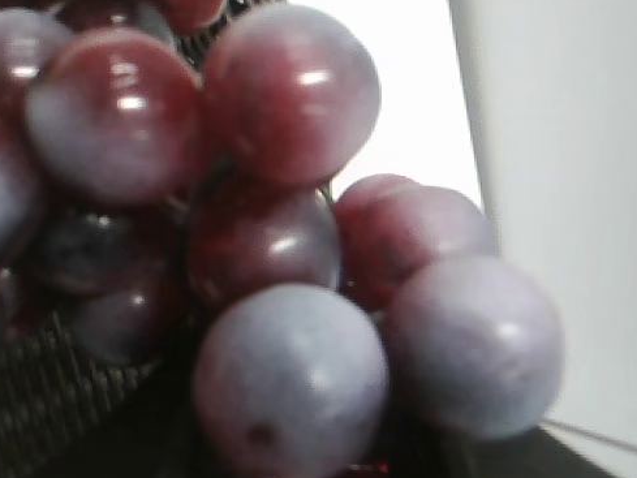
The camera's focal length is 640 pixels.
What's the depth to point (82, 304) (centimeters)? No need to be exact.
9cm.

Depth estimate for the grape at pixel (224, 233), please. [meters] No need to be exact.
0.09m.

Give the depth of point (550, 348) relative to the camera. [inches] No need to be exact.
3in.

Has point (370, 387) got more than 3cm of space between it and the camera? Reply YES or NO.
YES.

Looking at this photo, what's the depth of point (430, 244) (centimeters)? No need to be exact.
9cm.

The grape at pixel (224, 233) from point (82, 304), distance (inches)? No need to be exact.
1in.

